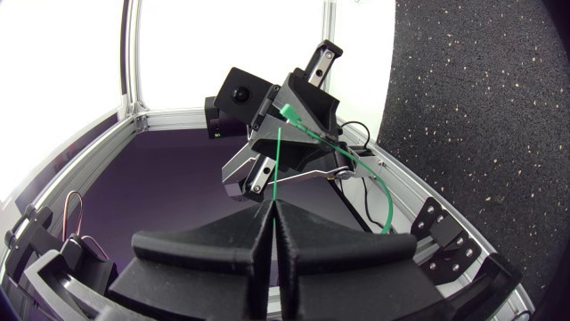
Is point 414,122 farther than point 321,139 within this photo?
Yes

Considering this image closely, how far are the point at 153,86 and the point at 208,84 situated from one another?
226 millimetres

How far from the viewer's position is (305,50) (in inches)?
28.07

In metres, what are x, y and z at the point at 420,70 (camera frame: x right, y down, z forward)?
(0.294, -0.162, 0.313)

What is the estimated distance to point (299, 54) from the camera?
717mm

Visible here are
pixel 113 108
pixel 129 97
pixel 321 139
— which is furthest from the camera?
pixel 129 97

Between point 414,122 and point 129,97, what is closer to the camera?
point 414,122

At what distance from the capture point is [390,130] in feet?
1.412

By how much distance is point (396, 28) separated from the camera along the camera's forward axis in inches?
13.74

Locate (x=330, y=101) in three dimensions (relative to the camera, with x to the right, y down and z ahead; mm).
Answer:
(44, -40, 158)

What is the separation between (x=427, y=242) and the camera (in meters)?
0.223

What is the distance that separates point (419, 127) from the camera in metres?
0.338

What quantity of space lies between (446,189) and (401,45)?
0.323 metres

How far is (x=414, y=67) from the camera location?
0.328 m

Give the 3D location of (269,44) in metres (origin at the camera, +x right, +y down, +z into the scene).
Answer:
(-0.027, -0.393, 0.678)

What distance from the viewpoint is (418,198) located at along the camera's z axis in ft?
1.049

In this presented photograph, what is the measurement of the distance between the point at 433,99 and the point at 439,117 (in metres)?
0.037

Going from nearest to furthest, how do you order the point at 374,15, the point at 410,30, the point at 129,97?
the point at 410,30
the point at 374,15
the point at 129,97

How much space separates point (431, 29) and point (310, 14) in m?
0.518

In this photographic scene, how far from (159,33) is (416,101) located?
82.6 centimetres

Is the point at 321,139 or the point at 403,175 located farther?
the point at 403,175

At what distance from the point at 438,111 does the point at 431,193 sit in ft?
0.510

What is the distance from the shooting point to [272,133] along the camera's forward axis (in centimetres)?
13.9
